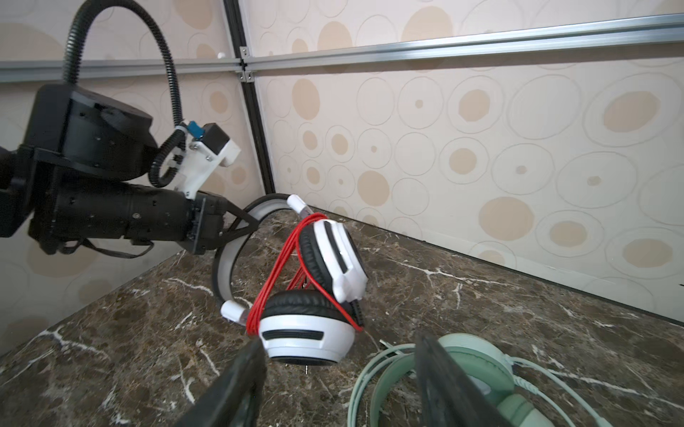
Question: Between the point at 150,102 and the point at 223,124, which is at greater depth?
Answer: point at 223,124

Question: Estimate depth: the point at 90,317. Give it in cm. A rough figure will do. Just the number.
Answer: 49

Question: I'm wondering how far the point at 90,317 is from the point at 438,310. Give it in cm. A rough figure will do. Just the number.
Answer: 71

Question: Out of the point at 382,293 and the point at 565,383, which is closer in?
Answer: point at 565,383

